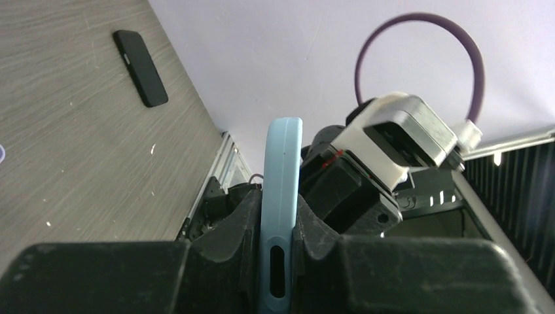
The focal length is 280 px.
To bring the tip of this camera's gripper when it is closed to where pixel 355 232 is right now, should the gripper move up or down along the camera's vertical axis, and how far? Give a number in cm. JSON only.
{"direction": "down", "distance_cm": 3.4}

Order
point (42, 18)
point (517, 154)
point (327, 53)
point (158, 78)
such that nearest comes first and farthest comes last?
1. point (42, 18)
2. point (158, 78)
3. point (327, 53)
4. point (517, 154)

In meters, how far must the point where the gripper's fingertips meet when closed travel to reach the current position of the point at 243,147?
0.782

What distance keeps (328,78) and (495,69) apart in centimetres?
43.5

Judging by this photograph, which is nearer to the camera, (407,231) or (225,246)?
(225,246)

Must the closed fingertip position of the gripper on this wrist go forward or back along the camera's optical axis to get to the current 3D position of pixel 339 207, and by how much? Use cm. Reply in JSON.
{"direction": "forward", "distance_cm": 5.8}

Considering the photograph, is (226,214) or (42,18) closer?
(42,18)

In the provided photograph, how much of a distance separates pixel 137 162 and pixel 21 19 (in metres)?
0.248

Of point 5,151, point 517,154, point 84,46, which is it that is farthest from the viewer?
point 517,154

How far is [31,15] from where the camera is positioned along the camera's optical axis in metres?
0.384

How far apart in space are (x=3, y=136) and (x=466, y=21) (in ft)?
2.955

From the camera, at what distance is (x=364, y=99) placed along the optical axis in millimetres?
801

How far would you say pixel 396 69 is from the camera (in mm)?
749

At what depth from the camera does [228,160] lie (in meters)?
0.854

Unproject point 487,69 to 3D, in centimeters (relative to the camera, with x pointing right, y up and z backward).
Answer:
(55.2, 23.3, -73.5)

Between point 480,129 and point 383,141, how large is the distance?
2.753 ft

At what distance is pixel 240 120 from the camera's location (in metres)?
0.863

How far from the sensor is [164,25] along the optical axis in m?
0.705

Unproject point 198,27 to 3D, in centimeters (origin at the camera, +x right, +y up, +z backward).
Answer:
(-20.1, 33.2, -71.5)

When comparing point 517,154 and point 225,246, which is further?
point 517,154

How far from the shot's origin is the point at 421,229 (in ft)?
15.684

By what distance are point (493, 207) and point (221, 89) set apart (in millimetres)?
4727

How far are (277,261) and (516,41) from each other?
90.4 cm

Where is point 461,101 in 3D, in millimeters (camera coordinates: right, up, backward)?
(519, 157, -789)

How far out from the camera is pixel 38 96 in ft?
1.197

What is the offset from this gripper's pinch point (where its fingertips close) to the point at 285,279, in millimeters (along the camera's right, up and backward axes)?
(6, -21, 58)

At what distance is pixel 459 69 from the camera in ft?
2.427
